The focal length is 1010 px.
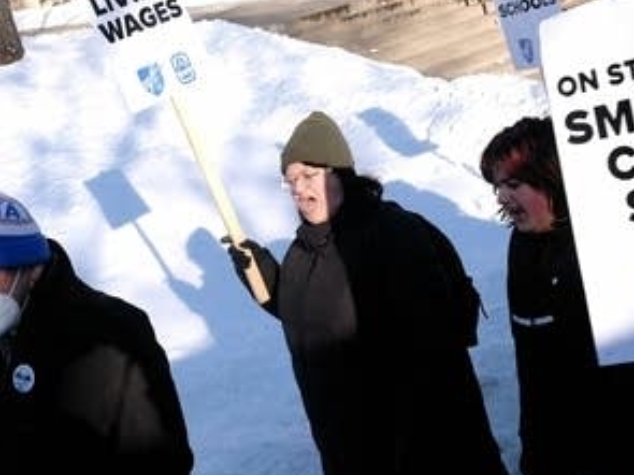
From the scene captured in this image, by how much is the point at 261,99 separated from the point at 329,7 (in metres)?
5.35

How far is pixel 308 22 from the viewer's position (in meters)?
15.9

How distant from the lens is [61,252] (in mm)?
2784

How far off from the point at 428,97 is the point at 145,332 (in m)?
8.90

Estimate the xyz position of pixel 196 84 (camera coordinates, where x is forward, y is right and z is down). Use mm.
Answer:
(5073, -599, -762)

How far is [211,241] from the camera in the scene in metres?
8.47

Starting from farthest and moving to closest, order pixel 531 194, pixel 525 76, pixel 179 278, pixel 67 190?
pixel 525 76
pixel 67 190
pixel 179 278
pixel 531 194

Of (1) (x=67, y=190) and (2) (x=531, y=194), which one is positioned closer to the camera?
(2) (x=531, y=194)

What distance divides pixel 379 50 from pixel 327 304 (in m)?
11.2

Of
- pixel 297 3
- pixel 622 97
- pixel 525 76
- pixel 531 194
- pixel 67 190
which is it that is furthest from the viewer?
pixel 297 3

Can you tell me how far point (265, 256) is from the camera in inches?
157

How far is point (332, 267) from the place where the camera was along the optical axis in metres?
3.30

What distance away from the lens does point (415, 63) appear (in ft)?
44.3

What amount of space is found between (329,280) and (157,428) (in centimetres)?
94

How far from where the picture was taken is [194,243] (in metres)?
8.51

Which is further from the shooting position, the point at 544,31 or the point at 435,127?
the point at 435,127

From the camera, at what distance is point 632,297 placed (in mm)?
2257

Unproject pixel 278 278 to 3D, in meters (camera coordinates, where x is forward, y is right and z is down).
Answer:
(3.92, -0.15, 0.16)

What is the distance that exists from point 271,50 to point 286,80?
150 centimetres

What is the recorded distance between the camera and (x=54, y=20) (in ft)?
88.5

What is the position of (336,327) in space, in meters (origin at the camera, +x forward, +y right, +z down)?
(3.28, 0.06, 0.29)

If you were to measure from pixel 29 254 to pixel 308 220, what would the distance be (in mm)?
1068

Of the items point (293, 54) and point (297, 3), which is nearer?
point (293, 54)
